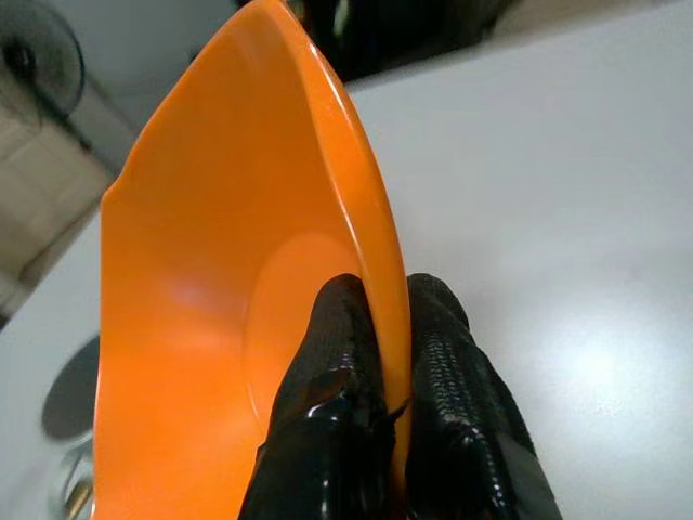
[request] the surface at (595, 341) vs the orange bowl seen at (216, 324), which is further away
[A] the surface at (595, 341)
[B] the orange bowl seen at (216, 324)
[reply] [A] the surface at (595, 341)
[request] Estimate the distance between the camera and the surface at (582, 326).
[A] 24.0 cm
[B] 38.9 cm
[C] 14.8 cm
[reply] [A] 24.0 cm
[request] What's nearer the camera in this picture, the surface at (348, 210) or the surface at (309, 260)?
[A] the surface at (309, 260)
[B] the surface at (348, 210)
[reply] [B] the surface at (348, 210)
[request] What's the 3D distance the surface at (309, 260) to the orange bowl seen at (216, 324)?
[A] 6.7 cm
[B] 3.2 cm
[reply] [A] 6.7 cm
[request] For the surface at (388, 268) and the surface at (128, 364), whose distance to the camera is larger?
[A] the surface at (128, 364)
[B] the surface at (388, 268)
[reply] [A] the surface at (128, 364)
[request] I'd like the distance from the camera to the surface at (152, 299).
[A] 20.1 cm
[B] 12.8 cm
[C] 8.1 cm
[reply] [A] 20.1 cm
